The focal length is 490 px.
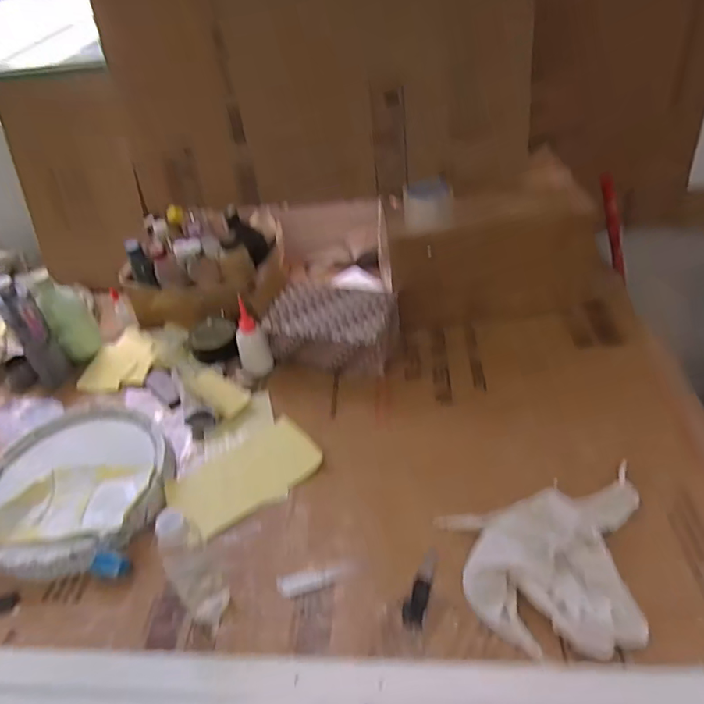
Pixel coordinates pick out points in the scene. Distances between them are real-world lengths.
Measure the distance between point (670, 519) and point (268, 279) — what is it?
0.770 m

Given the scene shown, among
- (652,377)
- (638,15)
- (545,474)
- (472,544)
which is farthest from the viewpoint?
(638,15)

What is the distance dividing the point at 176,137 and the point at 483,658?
1023 mm

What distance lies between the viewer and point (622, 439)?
737 mm

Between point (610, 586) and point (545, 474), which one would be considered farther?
point (545, 474)

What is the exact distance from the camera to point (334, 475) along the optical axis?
751 millimetres

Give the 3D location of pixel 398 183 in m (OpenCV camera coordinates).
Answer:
(0.091, -0.332, 0.970)

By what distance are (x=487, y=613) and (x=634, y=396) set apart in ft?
1.409

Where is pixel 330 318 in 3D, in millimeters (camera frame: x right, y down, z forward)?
(-39, -61, 903)

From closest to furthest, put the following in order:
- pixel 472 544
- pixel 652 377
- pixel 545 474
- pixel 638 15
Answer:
pixel 472 544 → pixel 545 474 → pixel 652 377 → pixel 638 15

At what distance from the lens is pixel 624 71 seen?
1012 mm

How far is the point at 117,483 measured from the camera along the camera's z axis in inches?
29.68

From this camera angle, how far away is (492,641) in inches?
22.43

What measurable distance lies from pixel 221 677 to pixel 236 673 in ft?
0.055

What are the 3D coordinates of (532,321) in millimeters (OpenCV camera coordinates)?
(366, -62, 1001)

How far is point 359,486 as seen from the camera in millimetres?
733

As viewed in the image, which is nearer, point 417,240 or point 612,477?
point 612,477

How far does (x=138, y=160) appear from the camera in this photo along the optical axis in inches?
40.61

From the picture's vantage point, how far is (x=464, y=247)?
95.3 centimetres

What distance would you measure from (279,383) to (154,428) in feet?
0.762

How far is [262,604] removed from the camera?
636mm

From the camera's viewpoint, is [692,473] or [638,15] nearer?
[692,473]

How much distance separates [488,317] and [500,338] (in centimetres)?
5.5
